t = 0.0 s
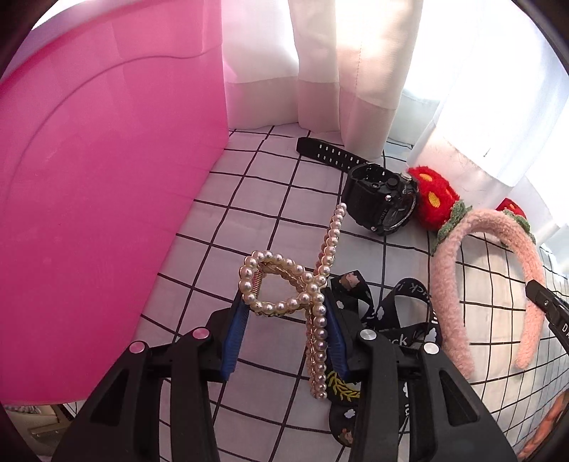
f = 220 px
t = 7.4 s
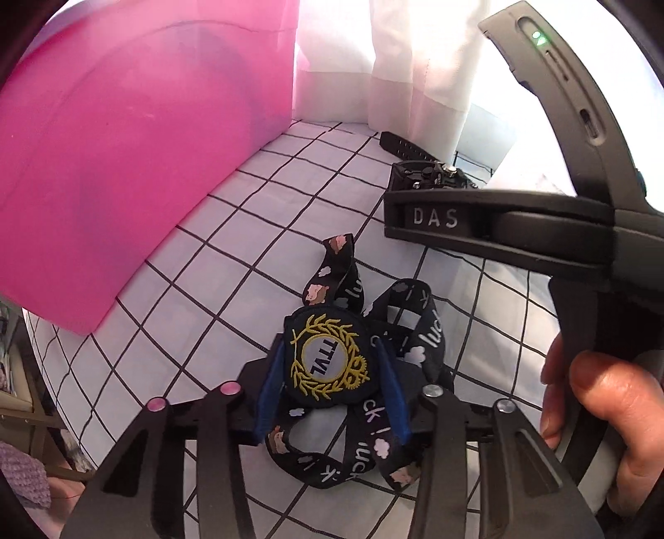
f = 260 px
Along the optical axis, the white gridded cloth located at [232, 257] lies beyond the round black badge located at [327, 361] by 51 mm.
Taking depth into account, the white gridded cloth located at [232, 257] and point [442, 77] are 218 mm apart.
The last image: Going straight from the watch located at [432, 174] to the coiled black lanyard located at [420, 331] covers 100 mm.
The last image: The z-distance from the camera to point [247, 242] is 170 mm.
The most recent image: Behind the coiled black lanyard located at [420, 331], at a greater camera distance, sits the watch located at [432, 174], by 25 mm.
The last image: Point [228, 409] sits 67 mm from the camera.
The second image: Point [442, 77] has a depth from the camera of 146 mm.
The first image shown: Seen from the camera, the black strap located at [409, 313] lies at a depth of 144 mm.
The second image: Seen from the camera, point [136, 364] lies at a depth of 121 mm.
